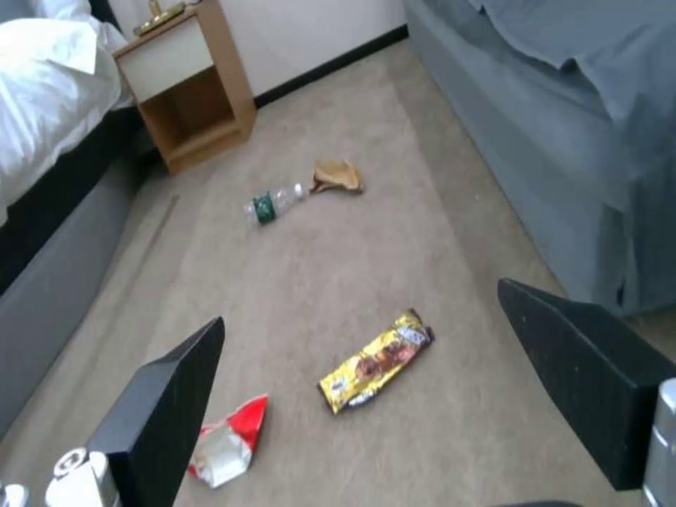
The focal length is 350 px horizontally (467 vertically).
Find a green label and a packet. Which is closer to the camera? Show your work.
Green label: pixel (264, 206), depth ≈ 99.1 cm
Packet: pixel (362, 375), depth ≈ 57.1 cm
Comparison: 57.1 < 99.1
Closer: packet
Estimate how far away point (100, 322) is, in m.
1.004
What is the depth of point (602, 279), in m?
0.436
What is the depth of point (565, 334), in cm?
9.3
